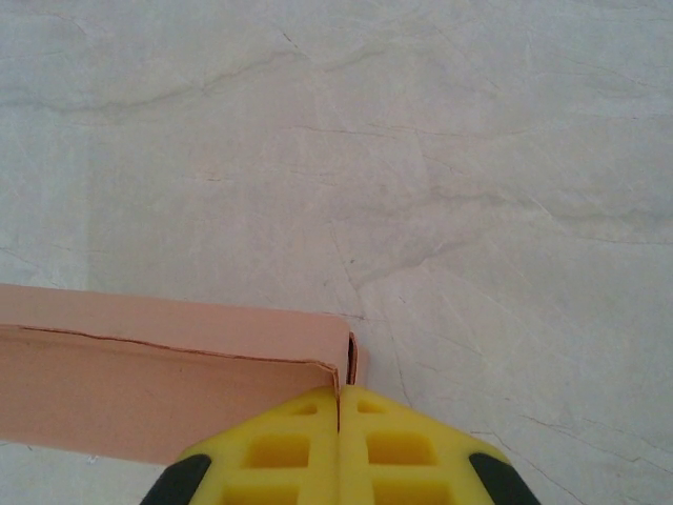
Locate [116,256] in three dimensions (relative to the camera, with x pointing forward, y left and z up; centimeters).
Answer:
(25.3, 13.2, -0.1)

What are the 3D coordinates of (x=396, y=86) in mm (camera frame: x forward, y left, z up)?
(260, -41, 106)

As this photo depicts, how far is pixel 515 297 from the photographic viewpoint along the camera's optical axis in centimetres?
21.1

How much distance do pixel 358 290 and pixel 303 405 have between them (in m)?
0.144

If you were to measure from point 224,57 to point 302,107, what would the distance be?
75 mm

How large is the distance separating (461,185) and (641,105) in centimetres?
11.3

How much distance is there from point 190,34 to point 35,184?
5.99 inches

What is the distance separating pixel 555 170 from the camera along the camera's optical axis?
228mm

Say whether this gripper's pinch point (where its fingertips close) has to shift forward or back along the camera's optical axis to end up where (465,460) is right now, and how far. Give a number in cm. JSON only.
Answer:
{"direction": "back", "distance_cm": 3.1}

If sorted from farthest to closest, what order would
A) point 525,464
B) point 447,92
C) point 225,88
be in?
point 225,88
point 447,92
point 525,464

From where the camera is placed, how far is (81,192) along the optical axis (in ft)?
0.889

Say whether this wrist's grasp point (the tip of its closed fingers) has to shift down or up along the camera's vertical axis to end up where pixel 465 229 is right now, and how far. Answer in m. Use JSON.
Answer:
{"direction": "up", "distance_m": 0.048}

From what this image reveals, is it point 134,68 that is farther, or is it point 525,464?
point 134,68

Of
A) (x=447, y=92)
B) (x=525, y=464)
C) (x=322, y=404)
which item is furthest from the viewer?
(x=447, y=92)

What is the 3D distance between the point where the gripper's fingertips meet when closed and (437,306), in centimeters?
13.4

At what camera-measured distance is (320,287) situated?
228 millimetres

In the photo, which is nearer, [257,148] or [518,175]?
[518,175]

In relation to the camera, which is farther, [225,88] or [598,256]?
[225,88]

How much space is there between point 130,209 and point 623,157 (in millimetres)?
291

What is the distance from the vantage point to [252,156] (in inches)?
10.24

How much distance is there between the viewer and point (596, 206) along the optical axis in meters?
0.219

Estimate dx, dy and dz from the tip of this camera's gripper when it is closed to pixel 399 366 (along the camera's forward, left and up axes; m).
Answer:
(0.116, -0.033, -0.022)

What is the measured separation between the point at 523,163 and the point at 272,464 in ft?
0.713

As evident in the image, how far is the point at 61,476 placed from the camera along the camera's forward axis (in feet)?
0.710

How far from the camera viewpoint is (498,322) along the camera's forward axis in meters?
0.209

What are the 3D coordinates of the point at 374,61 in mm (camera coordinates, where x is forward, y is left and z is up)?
(269, -28, 126)

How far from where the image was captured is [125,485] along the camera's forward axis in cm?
21.0
